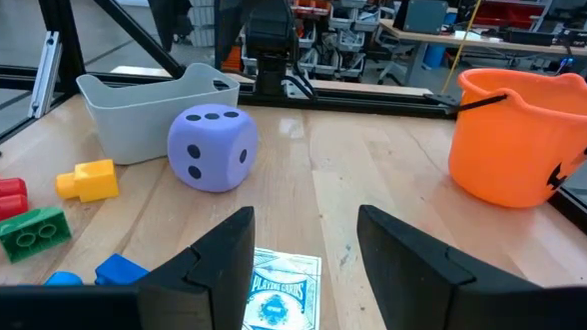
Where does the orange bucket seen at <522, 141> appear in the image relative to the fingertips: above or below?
Above

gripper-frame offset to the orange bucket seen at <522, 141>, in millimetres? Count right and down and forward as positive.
[246, 39, 221]

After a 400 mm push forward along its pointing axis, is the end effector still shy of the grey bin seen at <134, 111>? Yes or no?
No

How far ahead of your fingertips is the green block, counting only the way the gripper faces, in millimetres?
138

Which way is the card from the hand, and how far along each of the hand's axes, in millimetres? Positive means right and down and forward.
[-2, 124, 102]

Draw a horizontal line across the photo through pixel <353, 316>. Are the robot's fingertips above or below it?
Above

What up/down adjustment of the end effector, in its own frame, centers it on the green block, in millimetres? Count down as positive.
95

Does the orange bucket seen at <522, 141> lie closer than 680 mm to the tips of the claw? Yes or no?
Yes

